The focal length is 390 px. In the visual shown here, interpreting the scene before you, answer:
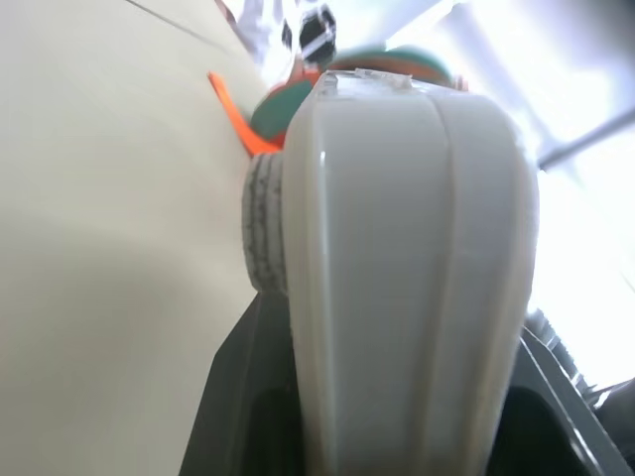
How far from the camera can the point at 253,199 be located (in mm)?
63

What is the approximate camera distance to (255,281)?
0.206 ft

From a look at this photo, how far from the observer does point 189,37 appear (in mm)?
333
